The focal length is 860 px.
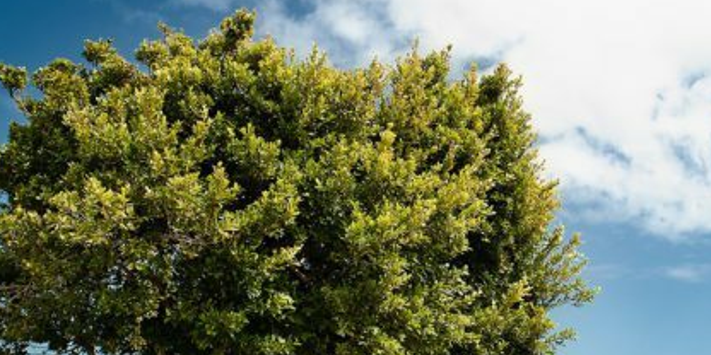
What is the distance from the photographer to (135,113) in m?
17.1

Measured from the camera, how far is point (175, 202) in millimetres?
14840

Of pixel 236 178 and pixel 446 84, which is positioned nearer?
pixel 236 178

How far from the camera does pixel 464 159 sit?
1943cm

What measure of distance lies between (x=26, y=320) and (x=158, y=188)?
12.0 ft

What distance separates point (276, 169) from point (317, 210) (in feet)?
3.55

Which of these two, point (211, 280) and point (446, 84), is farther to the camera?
point (446, 84)

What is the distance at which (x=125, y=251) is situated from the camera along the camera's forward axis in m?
15.1

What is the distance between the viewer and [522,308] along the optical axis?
1817 cm

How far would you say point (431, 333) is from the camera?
1557 cm

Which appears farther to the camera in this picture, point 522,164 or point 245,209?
point 522,164

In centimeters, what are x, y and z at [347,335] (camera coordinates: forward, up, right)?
(1599, -290, -9)

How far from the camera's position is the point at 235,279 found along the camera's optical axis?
50.7ft

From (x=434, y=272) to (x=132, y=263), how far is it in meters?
5.46

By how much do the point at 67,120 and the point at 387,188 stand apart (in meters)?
5.77

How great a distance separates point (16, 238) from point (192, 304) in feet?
9.98

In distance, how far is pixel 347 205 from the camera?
16030 millimetres

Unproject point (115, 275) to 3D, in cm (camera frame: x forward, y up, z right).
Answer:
(1629, -175, -408)

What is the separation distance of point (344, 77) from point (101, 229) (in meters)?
5.55

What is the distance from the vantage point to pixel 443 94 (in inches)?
790

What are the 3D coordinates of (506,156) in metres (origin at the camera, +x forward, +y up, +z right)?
(20.38, 0.51, 3.65)
